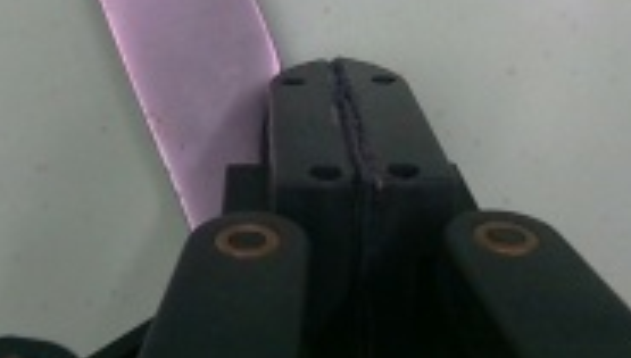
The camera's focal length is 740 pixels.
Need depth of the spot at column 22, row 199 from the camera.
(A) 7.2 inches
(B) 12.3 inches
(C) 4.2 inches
(C) 4.2 inches
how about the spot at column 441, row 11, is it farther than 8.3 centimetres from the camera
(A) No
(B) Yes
(B) Yes
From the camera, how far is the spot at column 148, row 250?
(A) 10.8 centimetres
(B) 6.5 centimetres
(A) 10.8 centimetres
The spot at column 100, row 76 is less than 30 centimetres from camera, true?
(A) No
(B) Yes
(B) Yes
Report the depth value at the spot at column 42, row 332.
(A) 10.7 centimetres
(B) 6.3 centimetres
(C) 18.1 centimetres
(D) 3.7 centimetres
(A) 10.7 centimetres
